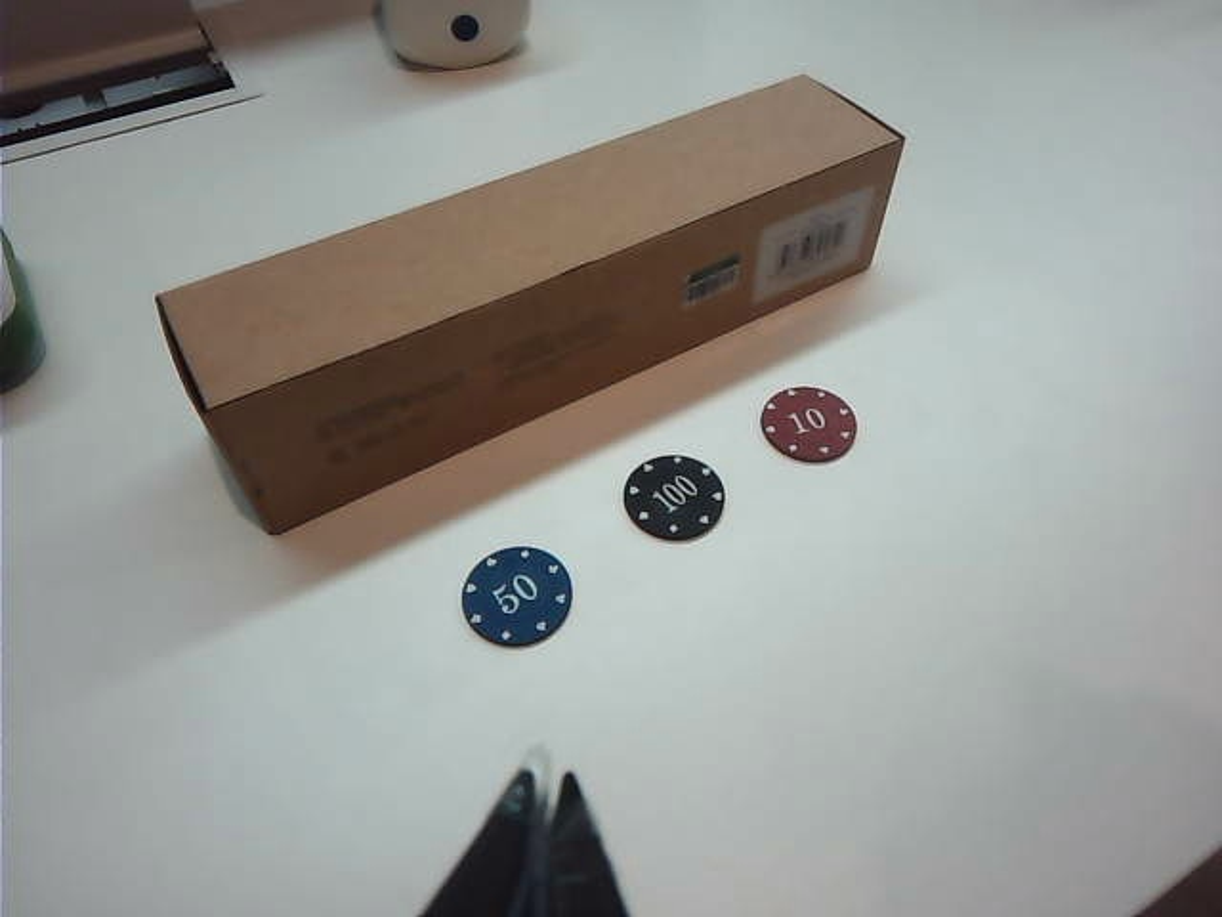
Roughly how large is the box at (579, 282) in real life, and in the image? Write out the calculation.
Actual span ≈ 28.7 cm
Opposite edges: (203, 420), (897, 167)
Span in pixels = √((897 − 203)² + (420 − 167)²) = 739 px
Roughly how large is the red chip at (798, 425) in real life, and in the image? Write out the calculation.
Actual span ≈ 3.9 cm
Opposite edges: (760, 425), (856, 425)
Span in pixels = 856 − 760 = 96 px
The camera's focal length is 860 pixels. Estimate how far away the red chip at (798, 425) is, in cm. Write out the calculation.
Depth = focal length × actual span / span in pixels = 860 × 3.9 / 96 = 34.9 cm
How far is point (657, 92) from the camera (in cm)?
50.2
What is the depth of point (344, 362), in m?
0.28
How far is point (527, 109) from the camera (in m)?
0.49
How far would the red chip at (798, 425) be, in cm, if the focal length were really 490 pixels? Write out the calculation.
Depth = focal length × actual span / span in pixels = 490 × 3.9 / 96 = 19.9 cm
